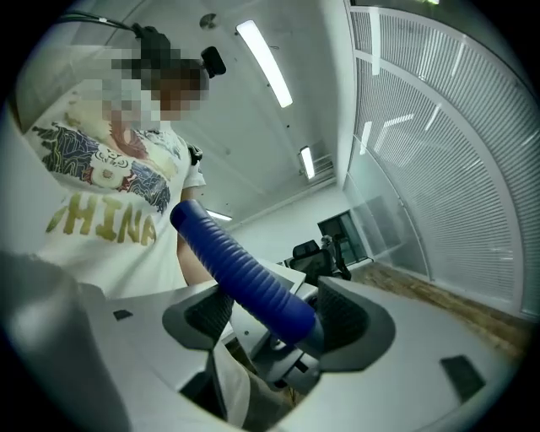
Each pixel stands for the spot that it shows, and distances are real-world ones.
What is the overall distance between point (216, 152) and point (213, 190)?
1.409m

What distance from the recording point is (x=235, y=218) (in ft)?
18.751

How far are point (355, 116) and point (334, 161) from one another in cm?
217.7

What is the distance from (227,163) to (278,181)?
6.709 ft

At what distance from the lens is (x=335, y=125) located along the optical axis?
7.069ft

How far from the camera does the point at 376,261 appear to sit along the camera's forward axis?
310.1 centimetres

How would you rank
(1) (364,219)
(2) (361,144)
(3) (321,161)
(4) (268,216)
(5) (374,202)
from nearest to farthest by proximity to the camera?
(2) (361,144)
(5) (374,202)
(1) (364,219)
(3) (321,161)
(4) (268,216)

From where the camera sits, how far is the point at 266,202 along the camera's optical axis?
5239mm

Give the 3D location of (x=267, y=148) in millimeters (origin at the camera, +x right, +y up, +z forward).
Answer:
(-135, 1846, 3243)

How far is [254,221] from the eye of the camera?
17.965 feet

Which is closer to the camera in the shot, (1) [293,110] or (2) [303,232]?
(1) [293,110]

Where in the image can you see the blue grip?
(245, 274)

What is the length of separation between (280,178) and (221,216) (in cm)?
247.3

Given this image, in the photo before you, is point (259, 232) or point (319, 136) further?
point (259, 232)

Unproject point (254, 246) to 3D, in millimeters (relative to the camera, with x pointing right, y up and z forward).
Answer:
(-746, -1329, 5292)

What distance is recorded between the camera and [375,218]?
2.369 meters

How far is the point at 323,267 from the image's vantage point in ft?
4.870

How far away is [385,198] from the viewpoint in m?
1.738
